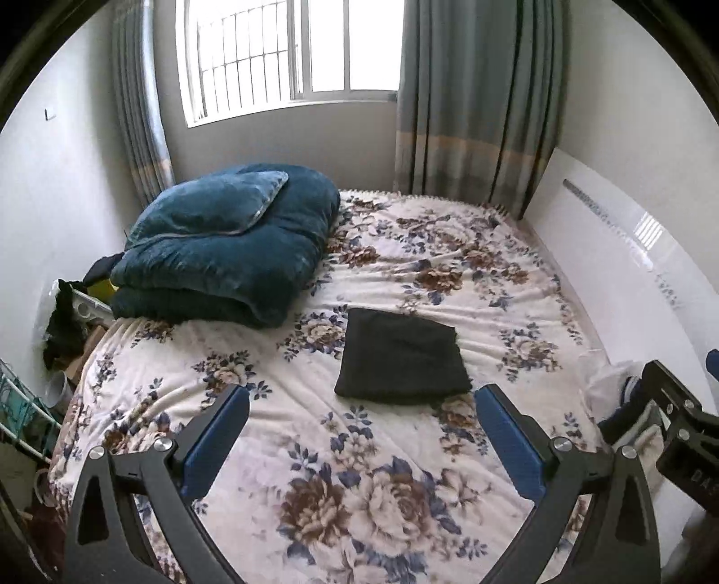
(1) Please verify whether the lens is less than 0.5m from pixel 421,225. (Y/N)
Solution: N
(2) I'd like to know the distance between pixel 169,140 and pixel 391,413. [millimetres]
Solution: roughly 2005mm
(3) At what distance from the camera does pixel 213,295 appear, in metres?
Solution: roughly 0.67m
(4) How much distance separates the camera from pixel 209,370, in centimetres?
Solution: roughly 61cm
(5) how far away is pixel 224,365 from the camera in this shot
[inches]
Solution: roughly 25in
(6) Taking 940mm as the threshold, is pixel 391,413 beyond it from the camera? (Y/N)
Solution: N
